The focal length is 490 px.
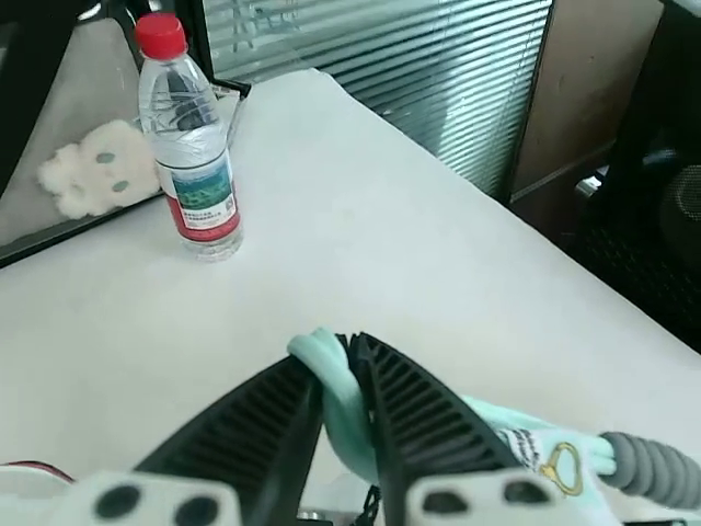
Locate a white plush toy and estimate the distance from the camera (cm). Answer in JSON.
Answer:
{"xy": [93, 164], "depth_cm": 46.5}

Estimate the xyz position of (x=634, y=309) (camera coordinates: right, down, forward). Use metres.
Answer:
(0.279, 0.047, 0.506)

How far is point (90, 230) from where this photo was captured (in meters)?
0.522

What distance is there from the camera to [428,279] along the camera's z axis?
515 millimetres

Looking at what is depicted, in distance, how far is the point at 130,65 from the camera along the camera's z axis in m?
0.444

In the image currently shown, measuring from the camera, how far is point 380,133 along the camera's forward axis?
0.675m

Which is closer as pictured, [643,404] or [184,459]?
[184,459]

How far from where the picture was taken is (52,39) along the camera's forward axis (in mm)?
395

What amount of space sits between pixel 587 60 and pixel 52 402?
1.127 metres

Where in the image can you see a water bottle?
(192, 164)

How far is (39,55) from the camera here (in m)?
0.397

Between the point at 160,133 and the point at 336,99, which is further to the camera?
the point at 336,99

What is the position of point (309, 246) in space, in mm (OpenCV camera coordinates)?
(-56, -19, 533)

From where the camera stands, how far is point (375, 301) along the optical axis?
491mm

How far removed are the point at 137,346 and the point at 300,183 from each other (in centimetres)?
26.5

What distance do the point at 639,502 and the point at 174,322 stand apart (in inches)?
16.05

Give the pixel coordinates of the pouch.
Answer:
(527,429)

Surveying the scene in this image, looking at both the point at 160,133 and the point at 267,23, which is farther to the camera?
the point at 267,23

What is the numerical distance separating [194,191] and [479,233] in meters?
0.311

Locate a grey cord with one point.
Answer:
(652,466)

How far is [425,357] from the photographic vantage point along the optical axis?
0.454 meters
